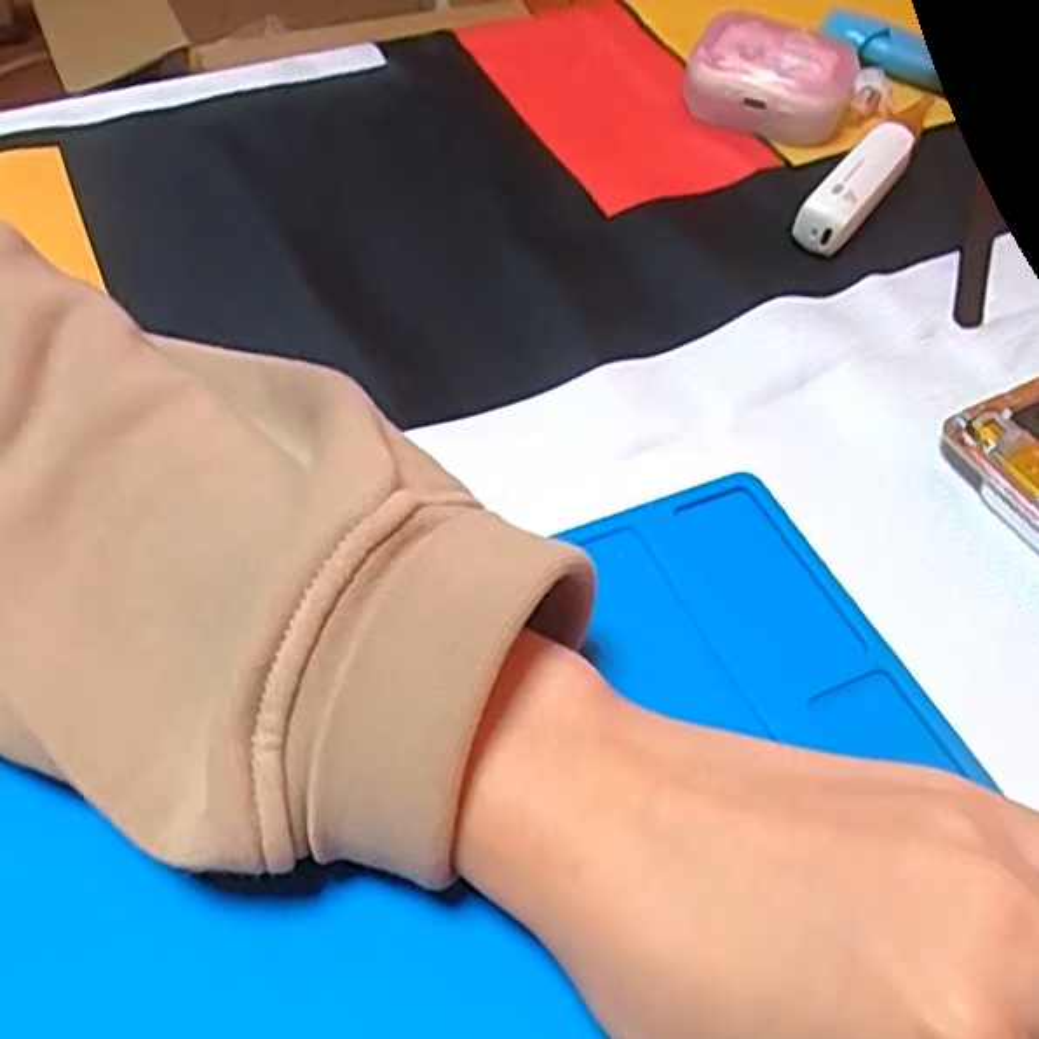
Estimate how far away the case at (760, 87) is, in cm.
40.4
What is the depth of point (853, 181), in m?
0.355
